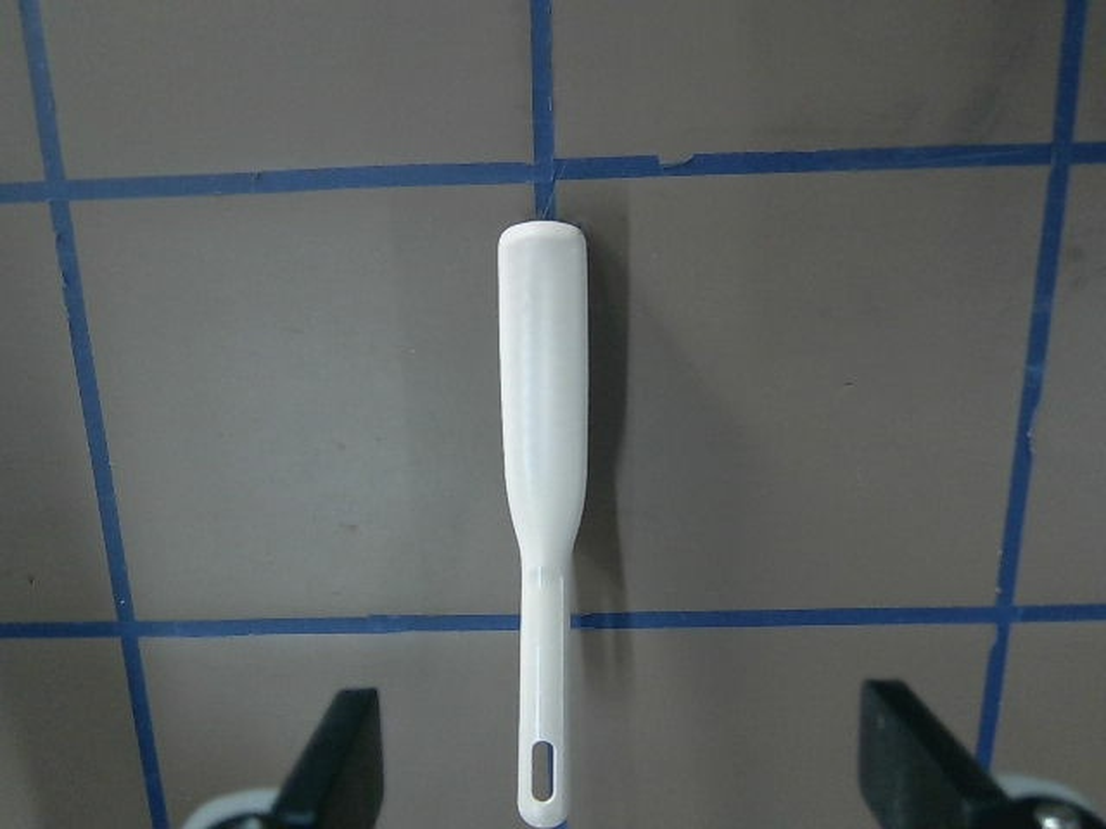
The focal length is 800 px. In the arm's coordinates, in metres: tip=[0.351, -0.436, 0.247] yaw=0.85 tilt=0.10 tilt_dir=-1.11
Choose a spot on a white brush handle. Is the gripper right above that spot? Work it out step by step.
White brush handle: at (543, 258)
Spot straight below the gripper: (599, 436)
Gap right in the image ≈ -0.024 m
Gap up in the image ≈ 0.091 m
Image right, in the arm's axes = (cos(yaw), sin(yaw)) = (cos(0.85), sin(0.85)) = (0.660, 0.751)
Image up, in the arm's axes = (-sin(yaw), cos(yaw)) = (-0.751, 0.660)
Move = gap right * image right + gap up * image up = -0.024 * (0.660, 0.751) + 0.091 * (-0.751, 0.660) = (-0.084, 0.042) m
Target = tip + move = (0.351, -0.436) + (-0.084, 0.042) = (0.267, -0.394) m
Length of the move = sqrt((-0.084)^2 + 0.042^2) = 0.094 m
Lined up (within 0.02 m)? 0.094 >= 0.02, so no
